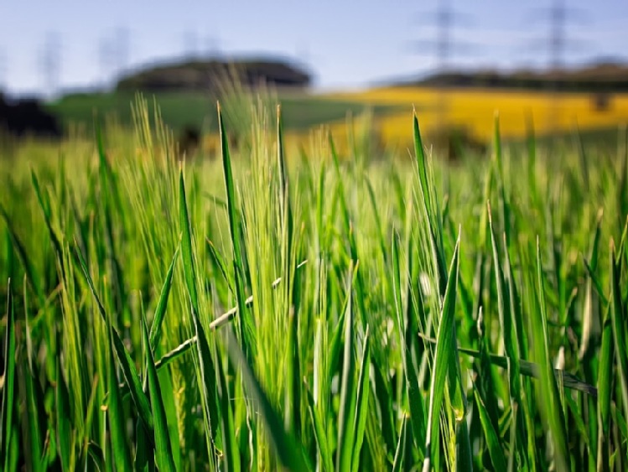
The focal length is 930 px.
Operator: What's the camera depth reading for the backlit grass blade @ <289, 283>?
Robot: ~26.9 inches
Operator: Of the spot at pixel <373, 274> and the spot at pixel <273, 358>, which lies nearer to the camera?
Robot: The spot at pixel <273, 358>
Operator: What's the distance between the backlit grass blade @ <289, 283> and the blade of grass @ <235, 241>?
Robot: ~2.0 inches
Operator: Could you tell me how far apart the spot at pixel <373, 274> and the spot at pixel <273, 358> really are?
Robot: ~10.0 inches
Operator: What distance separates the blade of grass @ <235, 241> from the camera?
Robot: ~27.1 inches
